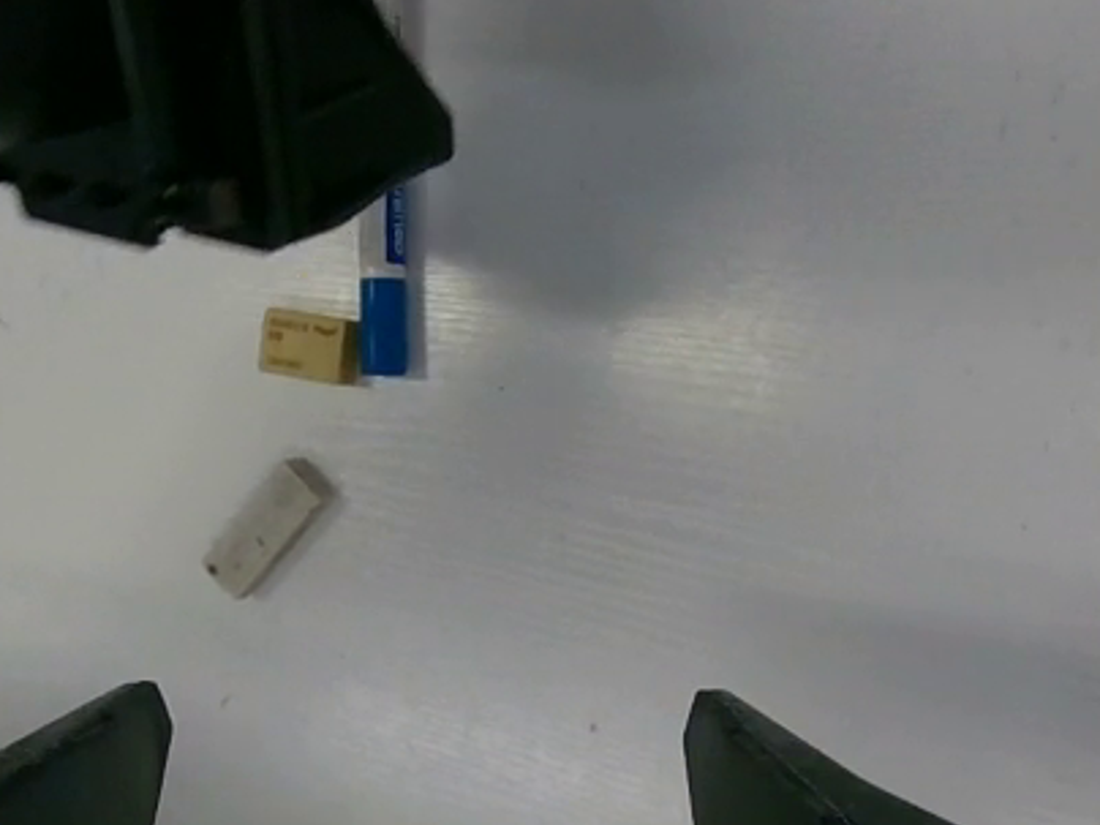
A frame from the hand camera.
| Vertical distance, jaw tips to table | 7.6 in |
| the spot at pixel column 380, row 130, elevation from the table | 3.5 in |
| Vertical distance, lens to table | 12.6 in |
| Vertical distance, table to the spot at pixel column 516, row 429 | 0.0 in |
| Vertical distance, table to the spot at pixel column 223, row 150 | 5.4 in |
